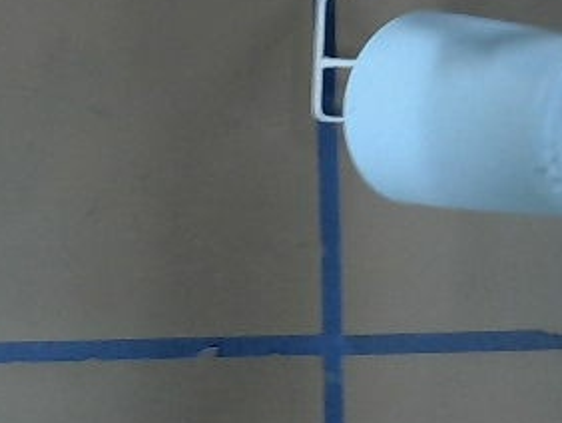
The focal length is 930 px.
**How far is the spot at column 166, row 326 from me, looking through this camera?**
0.446 m

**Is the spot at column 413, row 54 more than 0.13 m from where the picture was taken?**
yes

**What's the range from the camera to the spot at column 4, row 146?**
0.426 m

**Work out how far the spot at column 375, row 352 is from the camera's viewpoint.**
0.460 m

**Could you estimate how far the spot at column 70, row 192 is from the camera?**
0.432 m

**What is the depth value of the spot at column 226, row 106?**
0.437 m

